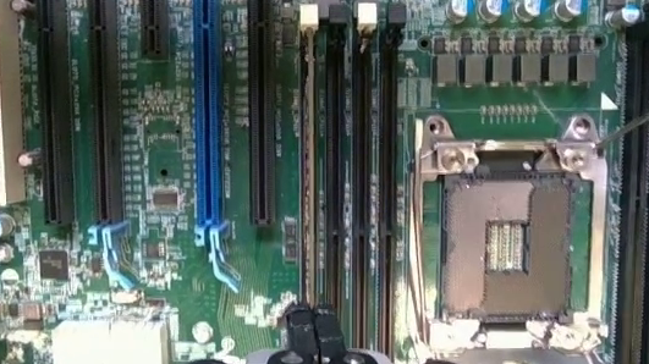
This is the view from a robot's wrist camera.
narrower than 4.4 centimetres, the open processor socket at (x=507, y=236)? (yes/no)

no

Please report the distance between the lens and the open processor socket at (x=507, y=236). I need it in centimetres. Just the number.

18.8

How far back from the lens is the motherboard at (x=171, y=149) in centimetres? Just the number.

19.2

